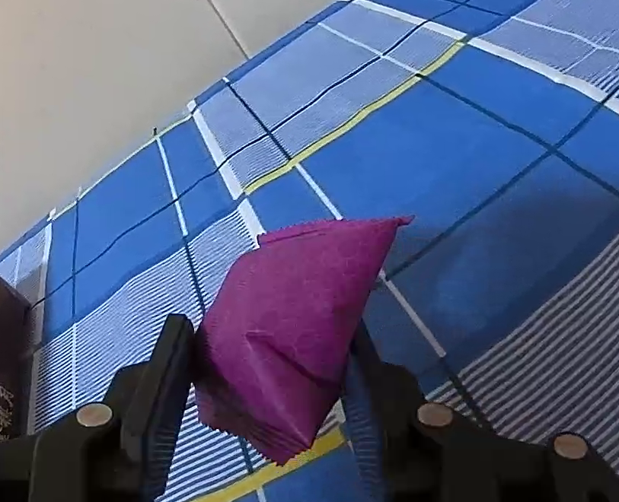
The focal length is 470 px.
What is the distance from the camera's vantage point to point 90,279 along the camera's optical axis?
11.43 inches

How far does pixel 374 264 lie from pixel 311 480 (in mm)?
84

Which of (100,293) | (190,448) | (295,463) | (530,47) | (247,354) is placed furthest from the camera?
(100,293)

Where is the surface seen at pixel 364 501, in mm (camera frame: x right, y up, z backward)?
(19, -80, -132)

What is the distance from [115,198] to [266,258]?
276mm

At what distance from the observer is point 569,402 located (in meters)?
0.121

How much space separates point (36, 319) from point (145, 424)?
0.904 ft

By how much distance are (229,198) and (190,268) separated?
0.166 ft

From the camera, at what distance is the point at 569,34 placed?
217 mm

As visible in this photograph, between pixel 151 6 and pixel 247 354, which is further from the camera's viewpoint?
pixel 151 6

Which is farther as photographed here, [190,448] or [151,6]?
[151,6]

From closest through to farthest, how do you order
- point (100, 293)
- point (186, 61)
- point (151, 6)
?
point (100, 293)
point (151, 6)
point (186, 61)

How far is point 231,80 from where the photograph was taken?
38.4 centimetres

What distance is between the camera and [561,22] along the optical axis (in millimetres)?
227

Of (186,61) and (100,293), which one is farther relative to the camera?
(186,61)

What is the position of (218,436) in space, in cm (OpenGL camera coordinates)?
(-3.4, -7.4, -17.2)

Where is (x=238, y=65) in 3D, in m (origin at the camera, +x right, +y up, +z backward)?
(-0.069, 0.186, -0.439)

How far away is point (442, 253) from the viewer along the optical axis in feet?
0.588

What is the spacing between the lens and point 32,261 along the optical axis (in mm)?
359

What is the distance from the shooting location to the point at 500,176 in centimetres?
18.7

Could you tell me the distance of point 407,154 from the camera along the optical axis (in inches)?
8.79

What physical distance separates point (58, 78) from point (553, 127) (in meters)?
0.412

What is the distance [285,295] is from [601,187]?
0.136 metres
